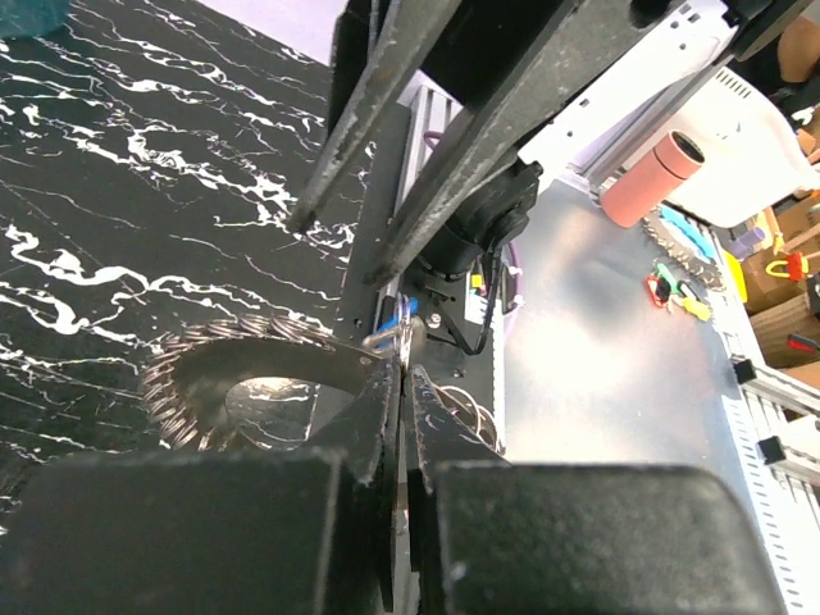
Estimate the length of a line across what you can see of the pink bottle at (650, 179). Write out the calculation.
Actual size ≈ 6.4 cm
Edges: (635, 162), (666, 197)
Apparent size = sqrt((666 - 635)^2 + (197 - 162)^2) = 47 px
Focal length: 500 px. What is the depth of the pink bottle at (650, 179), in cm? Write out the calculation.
Depth = focal length * actual size / apparent size = 500 * 6.4 / 47 = 68.1 cm
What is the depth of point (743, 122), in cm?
80.7
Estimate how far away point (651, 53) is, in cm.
38.6
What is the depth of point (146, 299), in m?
0.368
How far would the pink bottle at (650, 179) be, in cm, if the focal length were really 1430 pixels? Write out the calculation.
Depth = focal length * actual size / apparent size = 1430 * 6.4 / 47 = 194.7 cm
